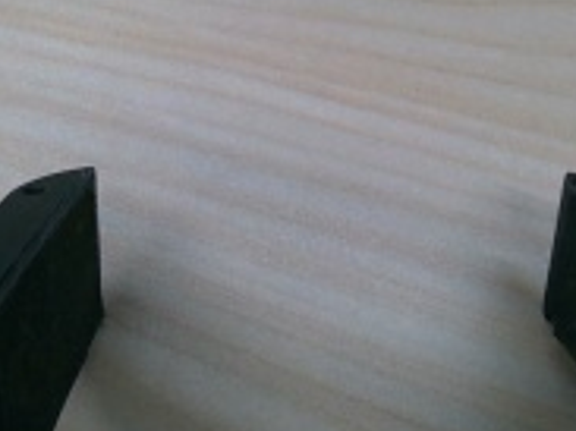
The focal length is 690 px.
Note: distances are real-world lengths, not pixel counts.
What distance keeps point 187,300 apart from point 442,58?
66 mm

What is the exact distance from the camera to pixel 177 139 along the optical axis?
119mm

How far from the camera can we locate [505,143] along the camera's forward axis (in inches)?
4.77

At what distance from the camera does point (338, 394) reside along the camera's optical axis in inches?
3.98

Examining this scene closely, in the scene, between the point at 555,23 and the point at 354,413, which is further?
the point at 555,23

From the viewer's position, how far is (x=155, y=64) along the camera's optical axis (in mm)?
126

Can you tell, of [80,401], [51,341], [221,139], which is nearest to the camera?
[51,341]

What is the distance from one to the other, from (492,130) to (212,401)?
0.219ft

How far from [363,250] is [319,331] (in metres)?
0.01

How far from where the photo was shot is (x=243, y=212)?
113mm

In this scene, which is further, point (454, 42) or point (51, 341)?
point (454, 42)

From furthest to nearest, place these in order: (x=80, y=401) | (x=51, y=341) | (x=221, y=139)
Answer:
1. (x=221, y=139)
2. (x=80, y=401)
3. (x=51, y=341)

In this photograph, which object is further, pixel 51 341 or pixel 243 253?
pixel 243 253

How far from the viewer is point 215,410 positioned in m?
0.10

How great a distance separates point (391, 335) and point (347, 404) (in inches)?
0.49

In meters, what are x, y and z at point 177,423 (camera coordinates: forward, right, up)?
(0.098, -0.016, -0.029)

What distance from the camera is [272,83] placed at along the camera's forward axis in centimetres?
12.5

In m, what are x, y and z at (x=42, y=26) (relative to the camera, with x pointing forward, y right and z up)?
(0.129, -0.048, 0.037)

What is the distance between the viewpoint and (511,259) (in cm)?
11.1

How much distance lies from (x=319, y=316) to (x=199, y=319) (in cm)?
1.8

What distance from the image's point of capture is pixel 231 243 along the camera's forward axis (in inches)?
4.35

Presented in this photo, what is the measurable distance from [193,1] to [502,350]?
0.09 meters

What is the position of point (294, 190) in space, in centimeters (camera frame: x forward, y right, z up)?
(11.5, 0.1, 0.4)
